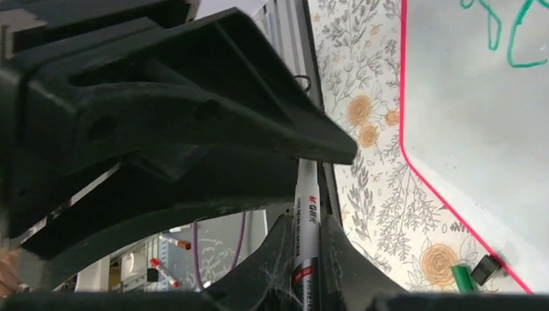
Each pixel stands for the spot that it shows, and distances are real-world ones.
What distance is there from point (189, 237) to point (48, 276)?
0.655 meters

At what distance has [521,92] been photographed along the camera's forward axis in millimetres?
201

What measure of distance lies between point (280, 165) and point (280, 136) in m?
0.046

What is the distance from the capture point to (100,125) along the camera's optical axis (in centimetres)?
9.9

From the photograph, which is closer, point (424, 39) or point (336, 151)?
point (336, 151)

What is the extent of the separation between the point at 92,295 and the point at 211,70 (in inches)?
4.77

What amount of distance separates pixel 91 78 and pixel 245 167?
0.276ft

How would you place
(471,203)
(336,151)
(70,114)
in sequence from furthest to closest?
(471,203) → (336,151) → (70,114)

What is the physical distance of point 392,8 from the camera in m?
0.477

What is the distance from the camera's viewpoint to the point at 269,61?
0.165 m

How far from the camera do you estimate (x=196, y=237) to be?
0.737 meters

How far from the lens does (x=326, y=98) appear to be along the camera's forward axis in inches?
21.21

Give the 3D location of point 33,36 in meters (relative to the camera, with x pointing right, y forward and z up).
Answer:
(-0.057, 0.098, 0.028)

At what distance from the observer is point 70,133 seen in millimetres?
90

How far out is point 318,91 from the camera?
1.858 ft

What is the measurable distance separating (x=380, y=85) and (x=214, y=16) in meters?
0.356

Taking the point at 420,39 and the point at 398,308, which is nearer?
the point at 398,308

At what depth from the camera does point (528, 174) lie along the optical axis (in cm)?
22.3

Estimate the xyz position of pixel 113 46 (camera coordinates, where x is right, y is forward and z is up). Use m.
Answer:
(-0.043, 0.109, 0.029)

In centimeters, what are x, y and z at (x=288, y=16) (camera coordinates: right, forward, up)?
(2.6, 65.3, 23.4)

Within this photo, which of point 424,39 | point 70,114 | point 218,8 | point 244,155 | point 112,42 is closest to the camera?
point 70,114

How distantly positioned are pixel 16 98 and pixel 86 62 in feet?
0.057

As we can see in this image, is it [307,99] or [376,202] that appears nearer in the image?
[307,99]
